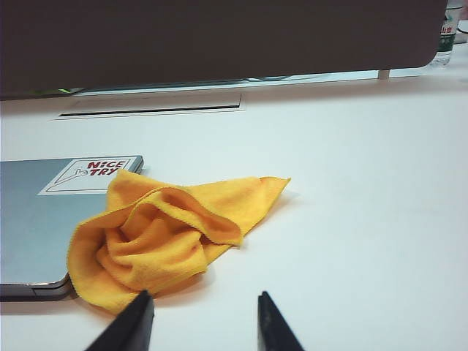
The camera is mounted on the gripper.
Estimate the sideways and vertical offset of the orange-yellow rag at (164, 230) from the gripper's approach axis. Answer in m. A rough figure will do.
Shift 0.06 m left and 0.12 m down.
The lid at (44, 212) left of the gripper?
Yes
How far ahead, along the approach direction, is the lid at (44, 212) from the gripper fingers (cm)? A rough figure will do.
Roughly 22 cm ahead of the tips.
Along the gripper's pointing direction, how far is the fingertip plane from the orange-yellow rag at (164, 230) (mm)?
I'd say 170 mm.
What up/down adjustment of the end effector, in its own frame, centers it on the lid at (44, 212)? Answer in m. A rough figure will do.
Move the gripper 0.14 m down.
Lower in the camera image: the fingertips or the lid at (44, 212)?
The fingertips are lower in the camera image.
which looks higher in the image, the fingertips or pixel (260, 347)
In the image, the fingertips appear higher than pixel (260, 347).
